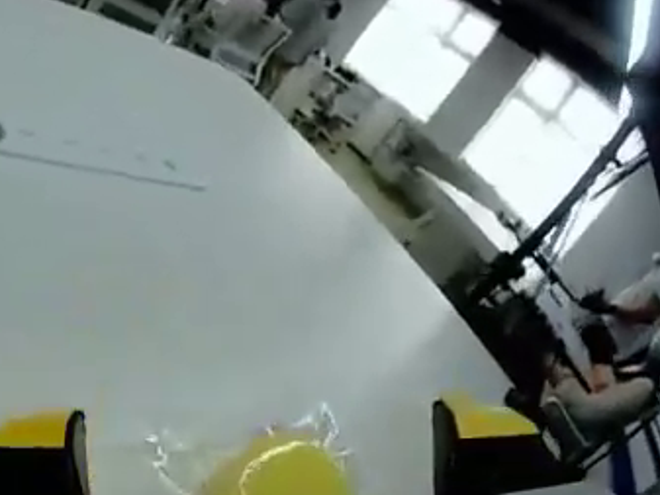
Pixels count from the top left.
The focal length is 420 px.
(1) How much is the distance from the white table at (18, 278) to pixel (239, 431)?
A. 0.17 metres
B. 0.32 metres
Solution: A
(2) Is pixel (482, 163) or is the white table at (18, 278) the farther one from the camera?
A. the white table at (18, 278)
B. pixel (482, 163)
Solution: B
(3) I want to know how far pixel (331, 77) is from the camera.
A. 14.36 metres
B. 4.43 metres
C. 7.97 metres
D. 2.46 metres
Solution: B
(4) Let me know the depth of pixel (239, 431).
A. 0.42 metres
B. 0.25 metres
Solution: B
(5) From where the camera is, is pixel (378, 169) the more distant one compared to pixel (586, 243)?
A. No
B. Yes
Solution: B
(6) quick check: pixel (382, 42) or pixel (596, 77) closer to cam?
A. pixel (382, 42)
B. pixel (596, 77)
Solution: B
